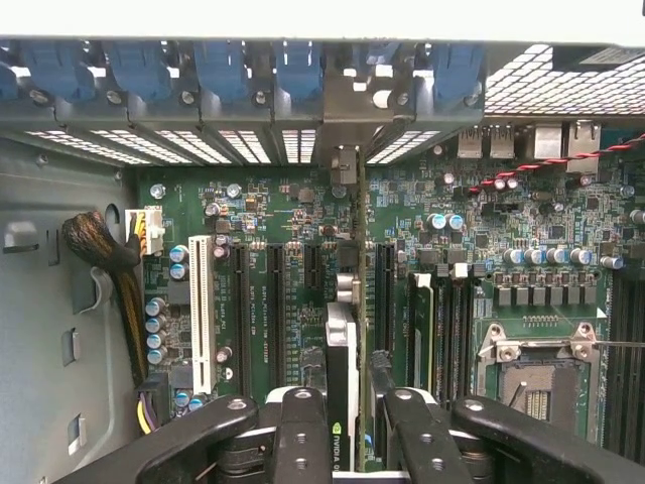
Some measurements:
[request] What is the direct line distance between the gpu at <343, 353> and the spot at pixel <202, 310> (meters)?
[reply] ~0.093 metres
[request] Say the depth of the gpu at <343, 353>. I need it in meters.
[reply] ~0.162 metres
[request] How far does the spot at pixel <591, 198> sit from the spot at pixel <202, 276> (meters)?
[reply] ~0.231 metres
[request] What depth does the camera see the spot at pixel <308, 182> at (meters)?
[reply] ~0.226 metres
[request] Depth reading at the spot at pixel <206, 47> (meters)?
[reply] ~0.096 metres
